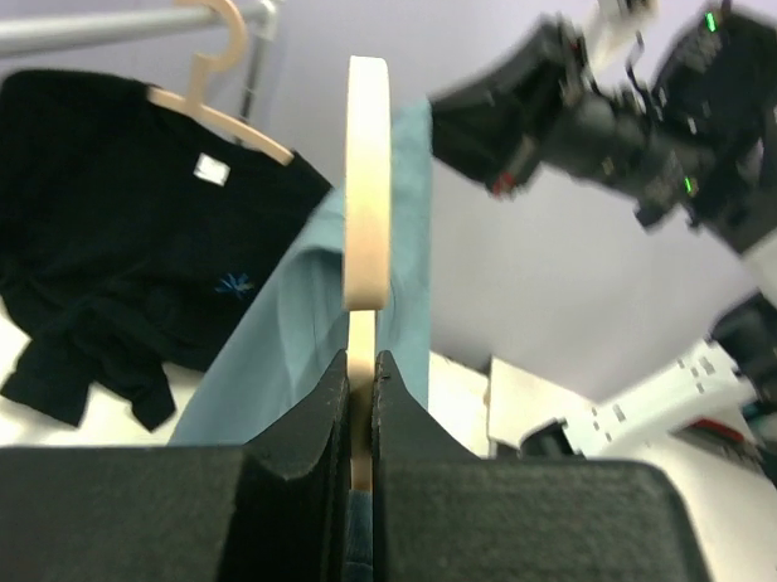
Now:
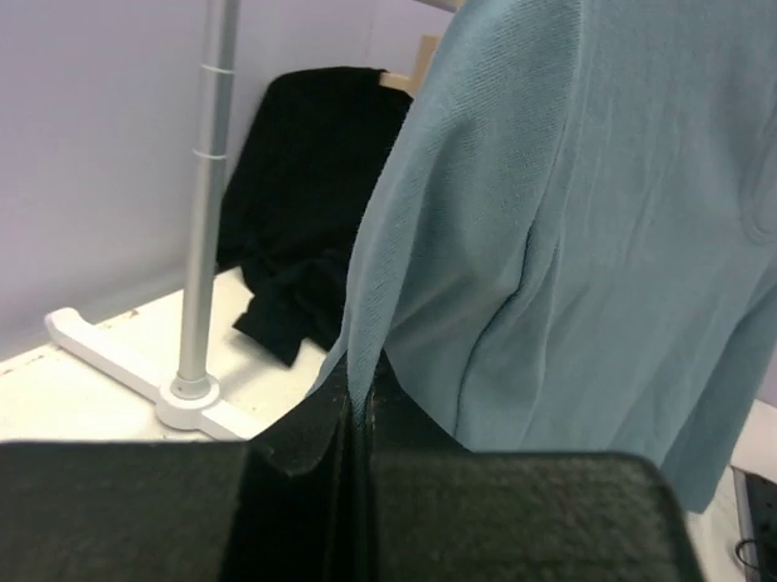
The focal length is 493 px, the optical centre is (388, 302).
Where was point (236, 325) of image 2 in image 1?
[2, 391]
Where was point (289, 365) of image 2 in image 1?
[74, 424]
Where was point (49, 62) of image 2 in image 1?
out of view
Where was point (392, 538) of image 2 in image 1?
on the gripper
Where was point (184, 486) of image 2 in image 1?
on the gripper
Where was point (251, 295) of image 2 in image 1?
[22, 337]
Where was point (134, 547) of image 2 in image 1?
on the gripper
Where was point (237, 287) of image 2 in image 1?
[2, 325]
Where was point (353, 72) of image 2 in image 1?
[115, 81]
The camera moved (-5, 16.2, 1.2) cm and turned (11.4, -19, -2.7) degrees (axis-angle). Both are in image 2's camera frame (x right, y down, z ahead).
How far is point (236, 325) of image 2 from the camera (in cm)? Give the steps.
Same point in image 1: (2, 391)
Lens distortion: small
Corrected for the turn = (2, 391) rotated by (-11.4, 19, 2.7) degrees = (201, 460)
Parallax in y = 460 - 325 = 135 px
Pixels from centre = 460 - 302 = 158 px
Depth = (focal length × move down - pixels from centre × move ahead) / parallax = (493 × 16.2 - 158 × 1.2) / 135 = (7986.6 - 189.6) / 135 = 7797 / 135 = 57.8 cm
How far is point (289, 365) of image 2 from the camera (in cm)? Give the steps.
Same point in image 1: (74, 424)
Lens distortion: small
Corrected for the turn = (74, 424) rotated by (-11.4, 19, 2.7) degrees = (251, 499)
Parallax in y = 499 - 365 = 134 px
Pixels from centre = 499 - 302 = 197 px
Depth = (focal length × move down - pixels from centre × move ahead) / parallax = (493 × 16.2 - 197 × 1.2) / 134 = (7986.6 - 236.4) / 134 = 7750.2 / 134 = 57.8 cm
